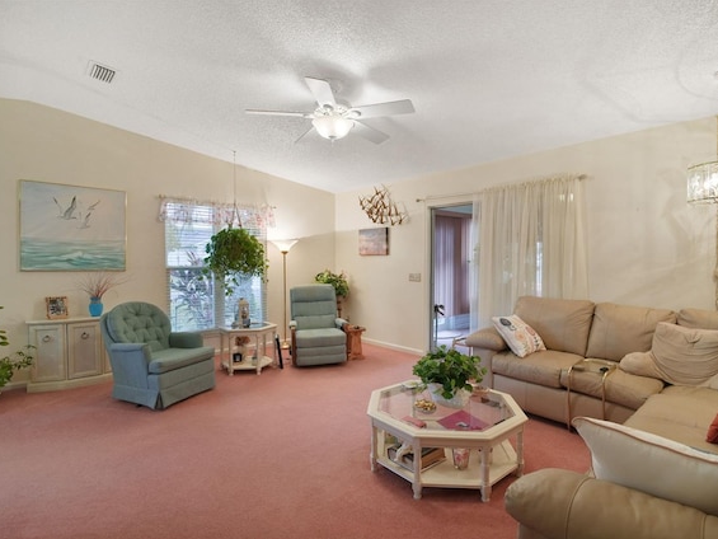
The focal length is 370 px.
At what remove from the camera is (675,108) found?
283cm

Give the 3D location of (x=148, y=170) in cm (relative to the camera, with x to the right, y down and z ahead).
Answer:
(-257, -120, 461)

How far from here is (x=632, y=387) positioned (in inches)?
98.2

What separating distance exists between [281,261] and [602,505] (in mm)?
5140

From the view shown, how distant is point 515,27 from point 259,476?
312 centimetres

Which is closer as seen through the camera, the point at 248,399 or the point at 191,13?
the point at 191,13

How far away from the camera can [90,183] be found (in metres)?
4.25

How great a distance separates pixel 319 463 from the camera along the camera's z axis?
2.45 meters

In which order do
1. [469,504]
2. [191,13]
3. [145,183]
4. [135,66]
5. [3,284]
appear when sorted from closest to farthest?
[469,504] → [191,13] → [135,66] → [3,284] → [145,183]

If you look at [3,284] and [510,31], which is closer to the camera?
[510,31]

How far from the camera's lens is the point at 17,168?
12.7 ft

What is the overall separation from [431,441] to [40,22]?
12.4 feet

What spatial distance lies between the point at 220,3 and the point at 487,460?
3.12m

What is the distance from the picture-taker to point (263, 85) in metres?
3.12

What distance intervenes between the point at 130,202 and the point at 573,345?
5.03m

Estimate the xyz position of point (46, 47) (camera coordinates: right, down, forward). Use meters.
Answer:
(-2.39, -1.70, 2.92)

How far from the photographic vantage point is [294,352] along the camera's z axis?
4.65 m

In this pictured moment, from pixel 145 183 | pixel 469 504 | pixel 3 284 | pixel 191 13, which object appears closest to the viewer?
pixel 469 504

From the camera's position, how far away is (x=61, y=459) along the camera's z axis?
8.43 feet

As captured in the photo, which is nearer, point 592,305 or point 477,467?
point 477,467

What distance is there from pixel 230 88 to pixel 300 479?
10.2 ft

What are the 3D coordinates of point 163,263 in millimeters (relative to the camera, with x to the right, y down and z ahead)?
(-2459, -73, 4751)

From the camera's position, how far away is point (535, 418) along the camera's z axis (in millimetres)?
3072
